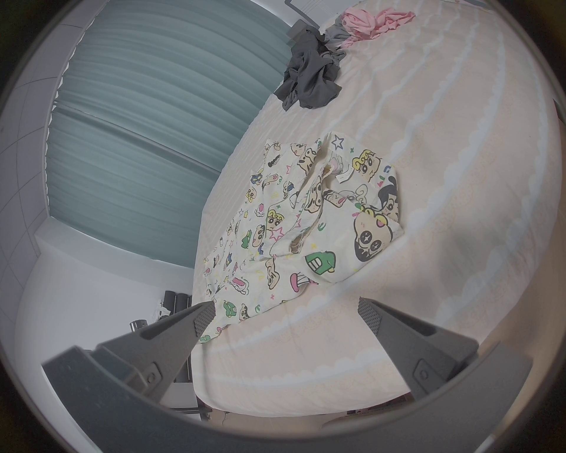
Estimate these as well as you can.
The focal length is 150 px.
The spot at column 276, row 294 has a depth from the camera of 200mm.
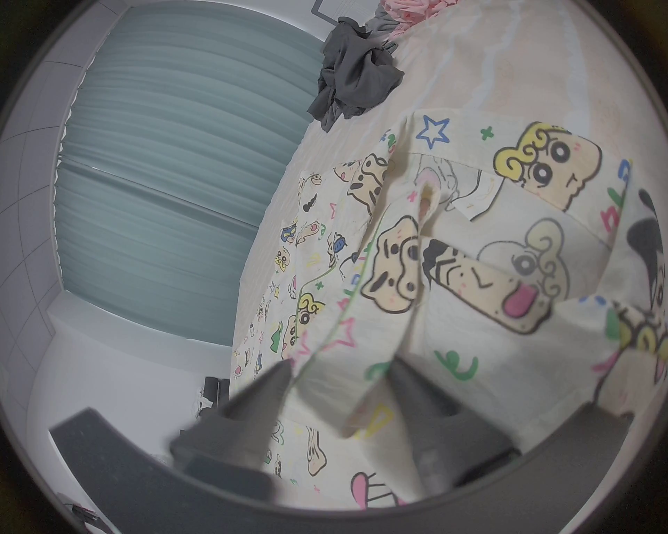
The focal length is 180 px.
The spot at column 419, row 222 has a depth from the camera of 90mm.
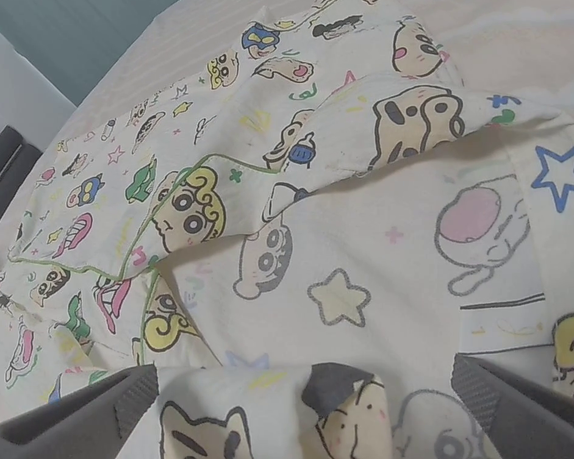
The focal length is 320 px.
The spot at column 503, row 145 has a depth from the camera of 105mm.
